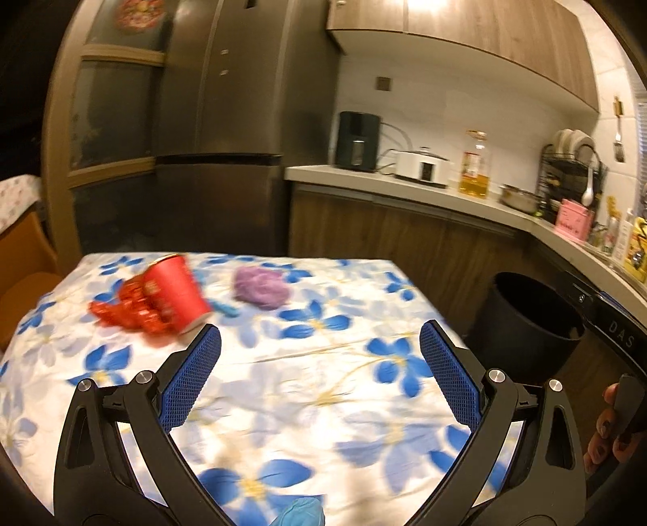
Looking at this photo, what's the depth of the point at (256, 193)? 84.9 cm
Given the point at (211, 109) and the point at (307, 447), return the one farther from the camera. the point at (211, 109)
Checking: how far is the point at (472, 147) from my camera right now? 93.2 cm
Please determine whether the point at (492, 81) is closer to the camera than the point at (189, 387). Write 1 for yes and 0 for no. 0
What's the 3D distance the point at (256, 193) to the point at (189, 387)? 84.4 cm
I want to know how far the point at (211, 109) is from the point at (272, 249). 63.1 cm
Looking at this photo, what's the depth of the point at (272, 249)? 95.8 cm
